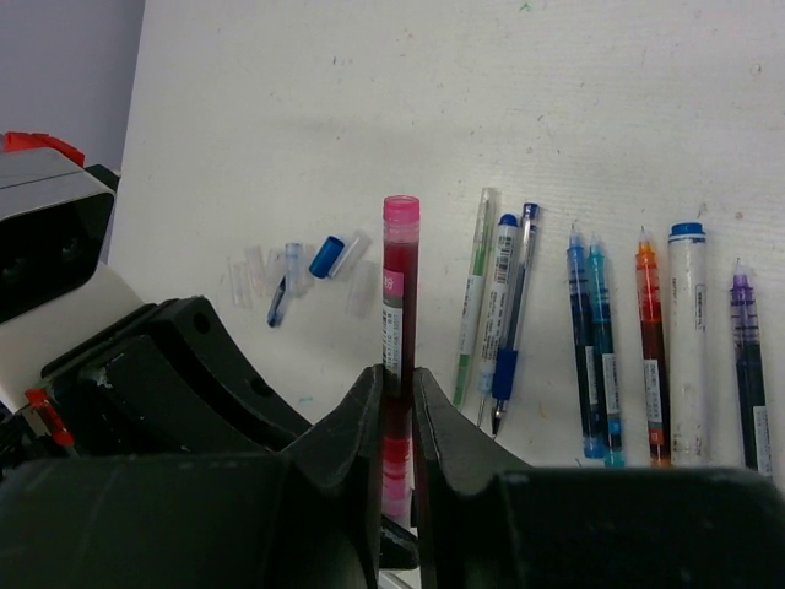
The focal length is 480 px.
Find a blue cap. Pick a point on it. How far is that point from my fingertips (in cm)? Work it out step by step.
Where the fingertips would meet: at (397, 360), depth ≈ 14.9 cm
Blue cap: at (331, 248), depth ≈ 35.4 cm
Ahead = object depth - fingertip depth = 35.4 - 14.9 = 20.5 cm
Right of the fingertips ≈ -5.0 cm
Down from the fingertips ≈ -5.7 cm
Total distance = √(ahead² + right² + down²) = √(20.5² + (-5.0)² + (-5.7)²) = 21.9 cm
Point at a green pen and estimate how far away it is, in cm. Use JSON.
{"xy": [486, 211], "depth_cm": 28.9}
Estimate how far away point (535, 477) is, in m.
0.034
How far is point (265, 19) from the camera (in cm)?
43.5
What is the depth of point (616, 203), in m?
0.248
